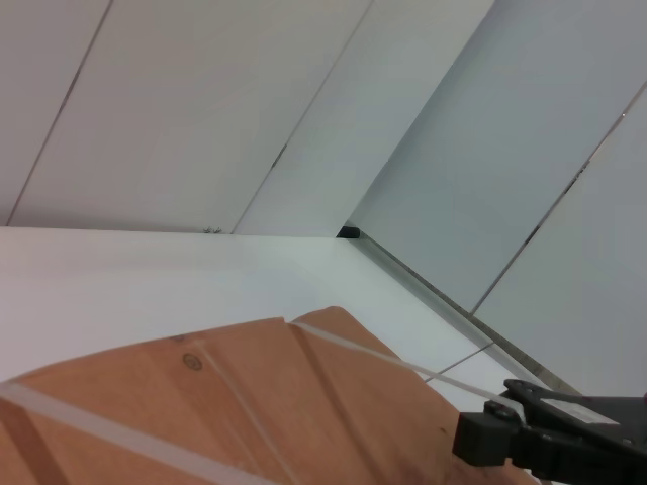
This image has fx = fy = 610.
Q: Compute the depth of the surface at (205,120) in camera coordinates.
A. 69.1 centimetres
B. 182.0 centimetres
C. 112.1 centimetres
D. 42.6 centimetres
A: A. 69.1 centimetres
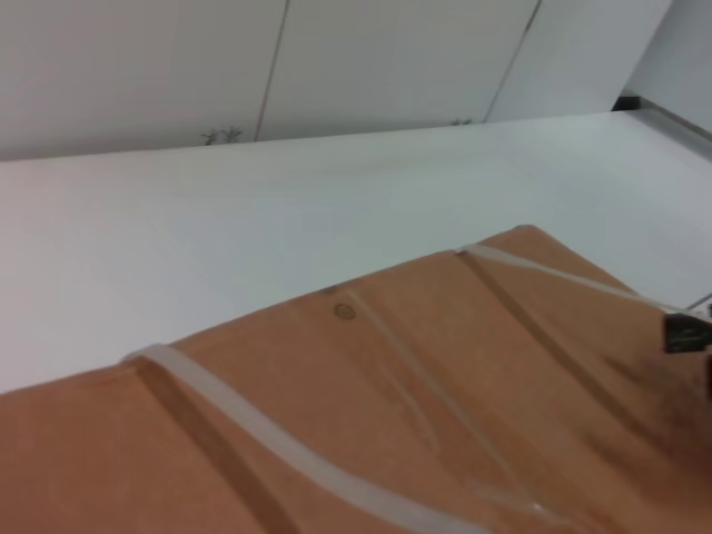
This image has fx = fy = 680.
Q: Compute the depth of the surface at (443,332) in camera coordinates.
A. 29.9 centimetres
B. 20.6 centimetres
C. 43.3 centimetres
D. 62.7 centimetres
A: C. 43.3 centimetres
